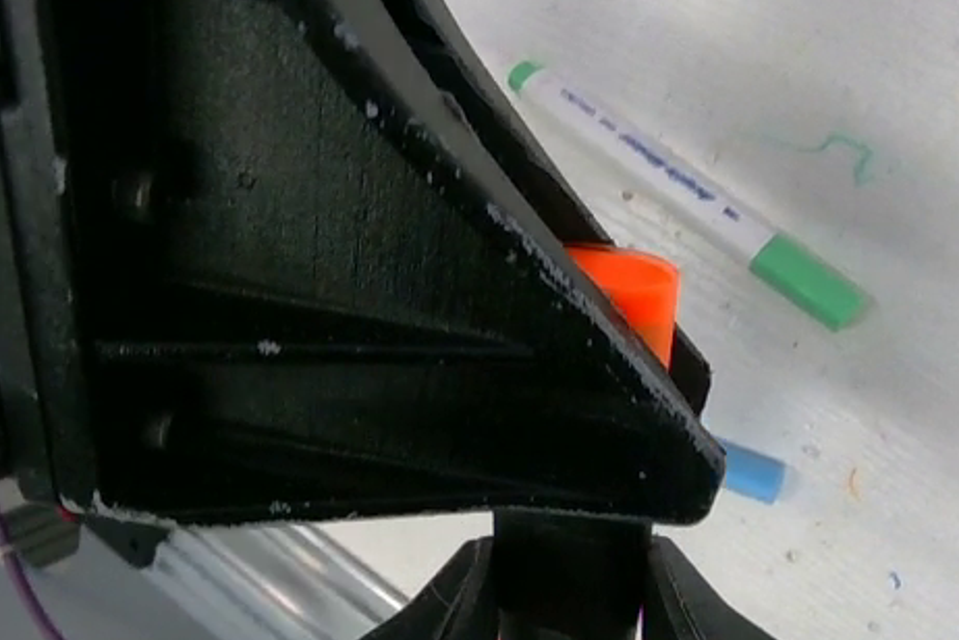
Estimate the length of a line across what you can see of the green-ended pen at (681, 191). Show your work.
Physical size ≈ 12.6 cm
Edge pixels: (513, 71), (856, 316)
Apparent size = √((856 − 513)² + (316 − 71)²) = 422 px
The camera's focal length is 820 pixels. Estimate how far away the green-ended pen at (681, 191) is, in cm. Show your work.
Depth = focal length × physical size / apparent size = 820 × 12.6 / 422 = 24.5 cm
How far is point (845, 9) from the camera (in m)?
0.21
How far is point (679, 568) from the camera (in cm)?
12.3
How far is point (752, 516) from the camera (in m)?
0.26
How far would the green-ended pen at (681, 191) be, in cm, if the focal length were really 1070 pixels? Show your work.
Depth = focal length × physical size / apparent size = 1070 × 12.6 / 422 = 31.9 cm
